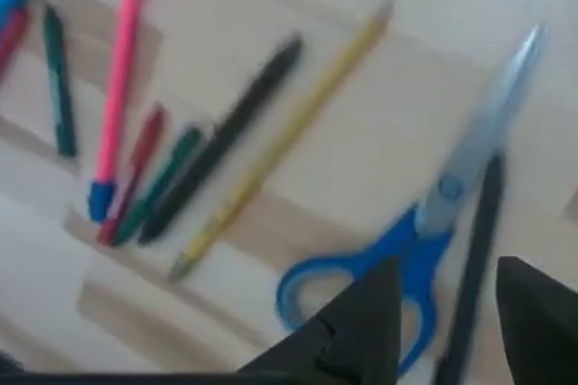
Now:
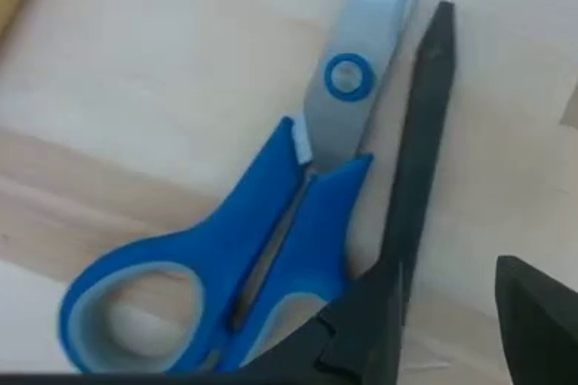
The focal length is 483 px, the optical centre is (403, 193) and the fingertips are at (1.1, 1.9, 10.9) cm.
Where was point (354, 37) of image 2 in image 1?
[457, 167]
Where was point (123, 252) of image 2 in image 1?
[316, 262]
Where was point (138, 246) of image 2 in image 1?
[322, 260]
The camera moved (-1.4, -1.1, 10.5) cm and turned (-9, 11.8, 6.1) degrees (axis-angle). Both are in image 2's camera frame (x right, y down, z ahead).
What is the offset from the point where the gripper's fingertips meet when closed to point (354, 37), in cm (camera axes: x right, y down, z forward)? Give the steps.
In image 1: (457, 167)
Lens distortion: small
Corrected for the turn = (457, 167) rotated by (9, -11.8, -6.1) degrees = (350, 89)
Parallax in y = 89 − 37 = 52 px
Pixels from centre = 89 − 193 = -104 px
Depth = (focal length × move down − pixels from centre × move ahead) / parallax = (483 × (-1.1) − (-104) × 10.5) / 52 = (-531.3 − (-1092)) / 52 = 560.7 / 52 = 10.8 cm
Right of the camera = (x − centre x) × depth / focal length = (354 − 403) × 10.8 / 483 = -1.1 cm
Down from the camera = (y − centre y) × depth / focal length = (37 − 193) × 10.8 / 483 = -3.5 cm
From the fingertips = (right, down, depth) − fingertips = (-1.1, -3.5, 10.8) − (1.1, 1.9, 10.9) = (-2.2, -5.4, -0.1) cm
Would closing now pinch that exact spot? no
